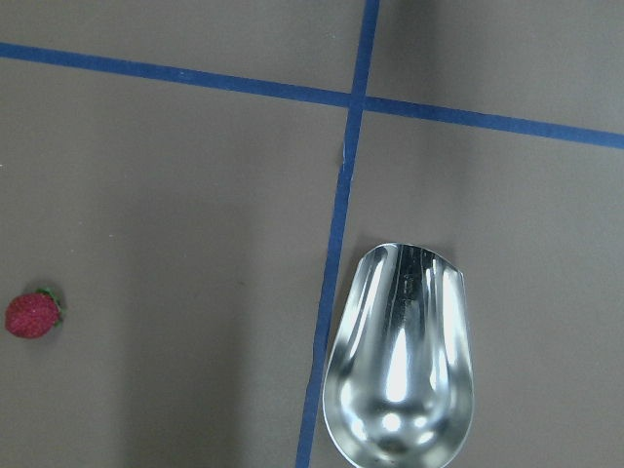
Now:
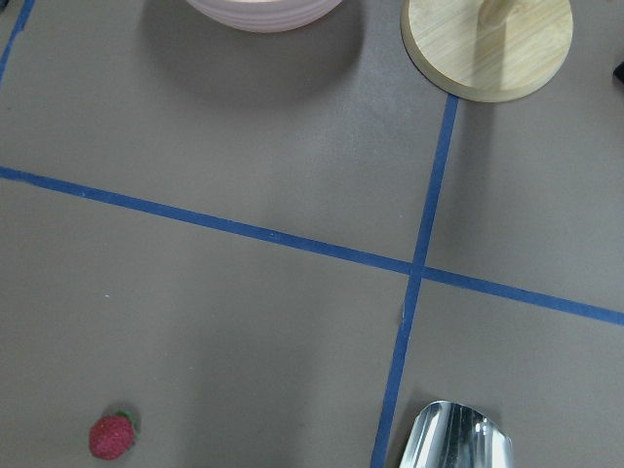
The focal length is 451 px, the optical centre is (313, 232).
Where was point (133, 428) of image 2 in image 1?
[56, 304]
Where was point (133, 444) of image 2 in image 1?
[59, 320]
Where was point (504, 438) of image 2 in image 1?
[456, 273]
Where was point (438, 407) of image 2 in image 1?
[382, 250]
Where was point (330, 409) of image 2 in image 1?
[270, 263]
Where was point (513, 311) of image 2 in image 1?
[467, 139]
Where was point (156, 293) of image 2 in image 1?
[56, 157]
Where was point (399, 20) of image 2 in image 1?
out of view
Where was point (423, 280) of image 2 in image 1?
[365, 112]
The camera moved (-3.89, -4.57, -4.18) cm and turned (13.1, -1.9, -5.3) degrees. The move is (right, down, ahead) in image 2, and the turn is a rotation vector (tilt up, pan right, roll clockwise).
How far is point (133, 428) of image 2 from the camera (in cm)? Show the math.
In image 1: (56, 304)
Lens distortion: small
Without the rotation = (56, 304) rotated by (-13.1, 1.9, 5.3) degrees = (51, 388)
Shift in x = 51 - 133 = -82 px
Pixels from centre = 51 - 313 = -262 px
Depth = (focal length · move right - pixels from centre · move ahead) / shift = (451 · (-3.89) - (-262) · (-4.18)) / (-82) = (-1754.39 - 1095.16) / (-82) = -2849.55 / (-82) = 34.8 cm
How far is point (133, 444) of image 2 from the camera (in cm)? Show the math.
In image 1: (59, 320)
Lens distortion: small
Without the rotation = (59, 320) rotated by (-13.1, 1.9, 5.3) degrees = (50, 406)
Shift in x = 50 - 133 = -83 px
Pixels from centre = 50 - 313 = -263 px
Depth = (focal length · move right - pixels from centre · move ahead) / shift = (451 · (-3.89) - (-263) · (-4.18)) / (-83) = (-1754.39 - 1099.34) / (-83) = -2853.73 / (-83) = 34.4 cm
